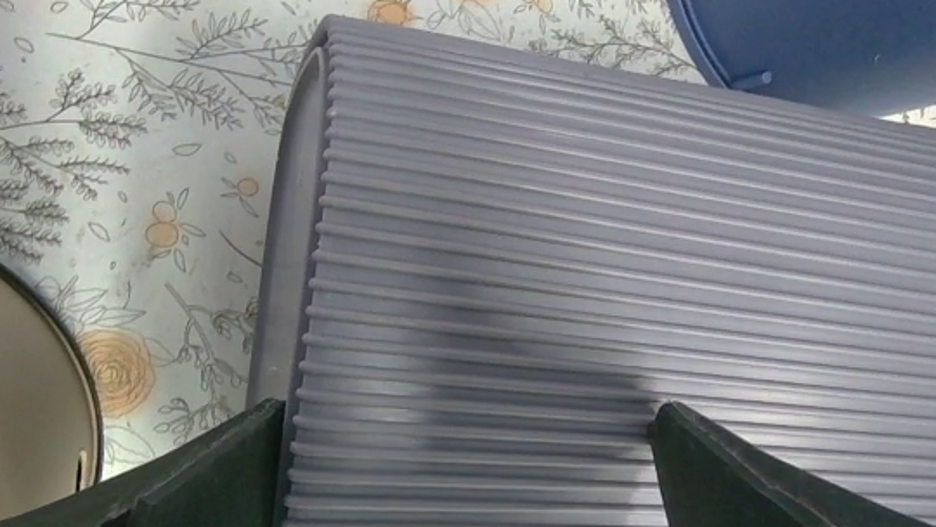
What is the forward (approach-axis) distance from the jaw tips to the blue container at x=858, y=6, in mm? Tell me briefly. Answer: 237 millimeters.
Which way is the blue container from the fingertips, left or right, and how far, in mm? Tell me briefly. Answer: From here, 180 millimeters to the right.
